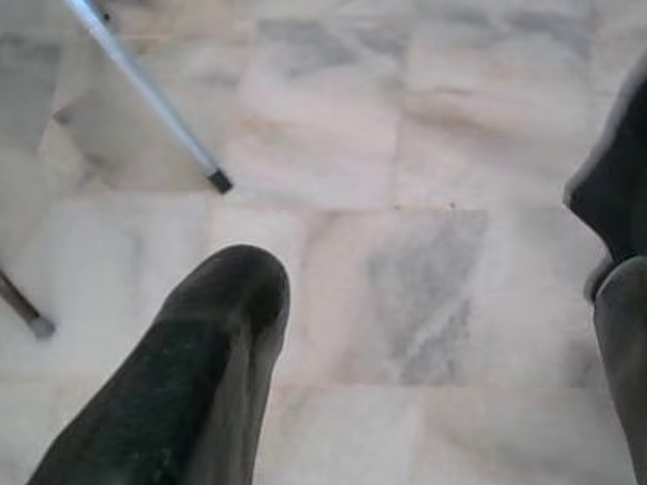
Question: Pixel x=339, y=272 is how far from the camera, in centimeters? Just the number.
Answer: 83.2

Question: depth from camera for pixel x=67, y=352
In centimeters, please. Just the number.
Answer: 85.9

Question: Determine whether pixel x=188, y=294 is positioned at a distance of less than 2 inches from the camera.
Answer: No.

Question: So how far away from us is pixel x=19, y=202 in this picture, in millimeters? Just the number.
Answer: 969

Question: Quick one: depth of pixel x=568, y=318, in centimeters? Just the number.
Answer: 74.9

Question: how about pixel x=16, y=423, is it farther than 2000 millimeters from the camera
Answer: No.

